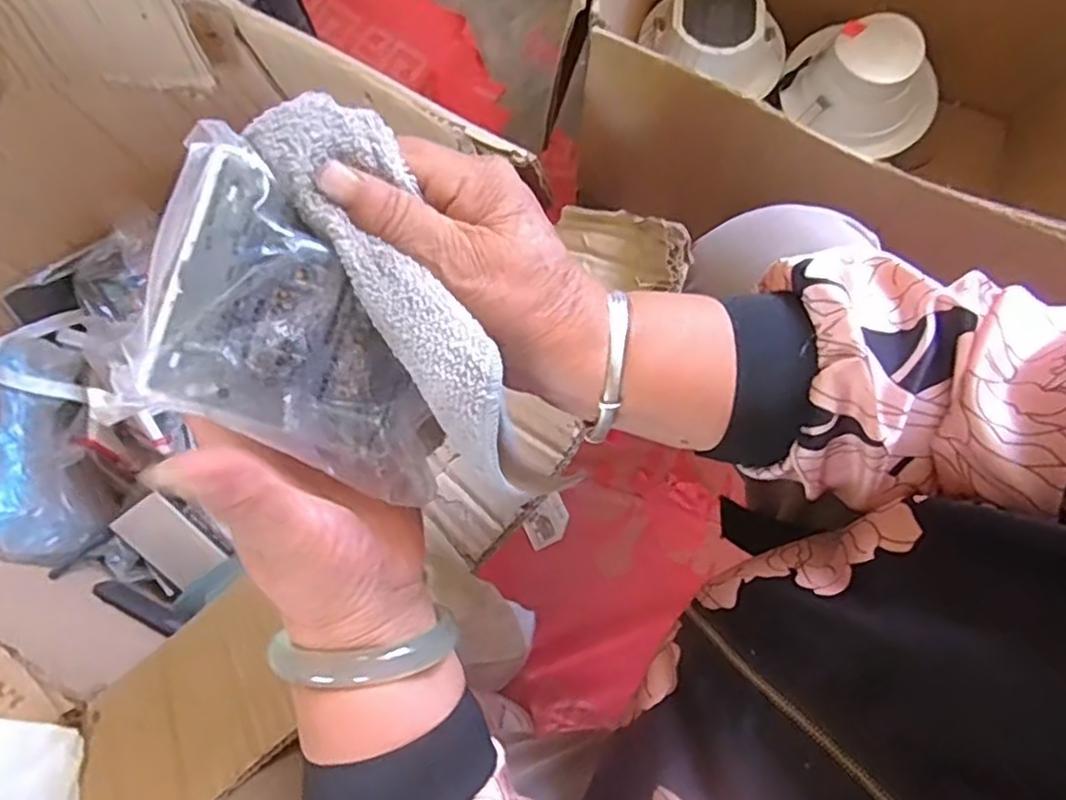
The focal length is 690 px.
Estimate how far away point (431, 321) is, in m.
0.231
